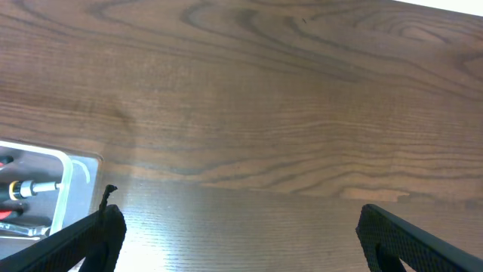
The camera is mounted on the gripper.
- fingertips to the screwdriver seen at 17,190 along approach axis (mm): 197
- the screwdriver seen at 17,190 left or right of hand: left
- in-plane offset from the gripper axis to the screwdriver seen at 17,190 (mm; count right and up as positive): [-305, -136]
